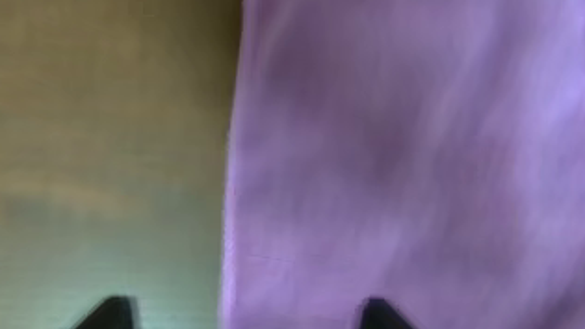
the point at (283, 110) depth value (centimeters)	24
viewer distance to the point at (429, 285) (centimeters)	25
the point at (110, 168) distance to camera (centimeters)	24
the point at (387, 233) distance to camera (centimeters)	25
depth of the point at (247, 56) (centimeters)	24
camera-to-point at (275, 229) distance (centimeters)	25
